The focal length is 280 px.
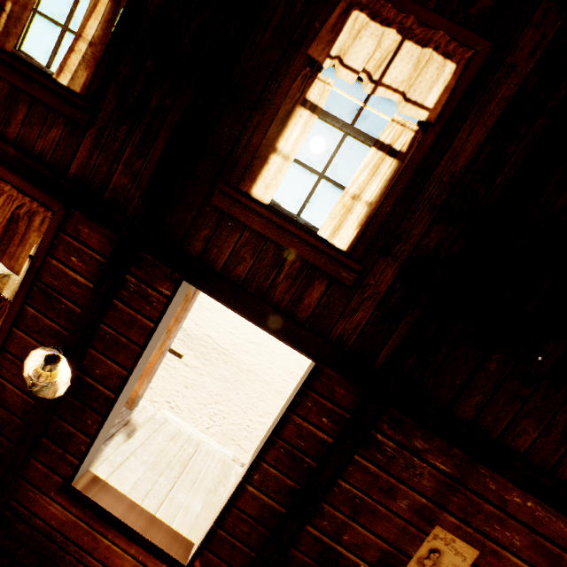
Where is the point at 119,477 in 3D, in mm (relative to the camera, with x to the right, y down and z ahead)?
(-2125, 2503, 3666)

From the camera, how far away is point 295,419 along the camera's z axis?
7.64 ft

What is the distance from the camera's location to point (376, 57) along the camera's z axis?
1956 mm

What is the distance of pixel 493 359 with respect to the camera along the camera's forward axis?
212 centimetres

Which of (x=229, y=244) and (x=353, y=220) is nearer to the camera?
(x=353, y=220)

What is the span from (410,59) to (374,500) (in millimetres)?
3374

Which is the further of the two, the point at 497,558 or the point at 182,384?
the point at 182,384

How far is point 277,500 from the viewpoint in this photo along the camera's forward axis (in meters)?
2.39

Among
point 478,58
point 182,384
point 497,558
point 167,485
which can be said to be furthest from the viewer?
point 182,384

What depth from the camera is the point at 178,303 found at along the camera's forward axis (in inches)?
100

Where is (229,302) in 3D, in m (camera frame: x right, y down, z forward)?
(-0.43, 0.15, 2.26)

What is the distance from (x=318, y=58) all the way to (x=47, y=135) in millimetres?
2324

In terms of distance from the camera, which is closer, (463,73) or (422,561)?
(463,73)

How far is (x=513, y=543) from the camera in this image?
7.18ft

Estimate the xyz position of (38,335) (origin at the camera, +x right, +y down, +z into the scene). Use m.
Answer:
(-2.21, 0.47, 2.56)

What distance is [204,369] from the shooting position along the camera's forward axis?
7.83 metres

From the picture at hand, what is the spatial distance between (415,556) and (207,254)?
297cm

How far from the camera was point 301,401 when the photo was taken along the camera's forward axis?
2.31 metres

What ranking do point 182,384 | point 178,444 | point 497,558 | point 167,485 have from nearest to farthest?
point 497,558
point 167,485
point 178,444
point 182,384

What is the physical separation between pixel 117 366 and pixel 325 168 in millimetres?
2431

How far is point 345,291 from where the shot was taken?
7.25 ft

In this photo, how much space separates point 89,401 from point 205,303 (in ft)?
34.0

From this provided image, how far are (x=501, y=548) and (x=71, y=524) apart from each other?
3718 mm
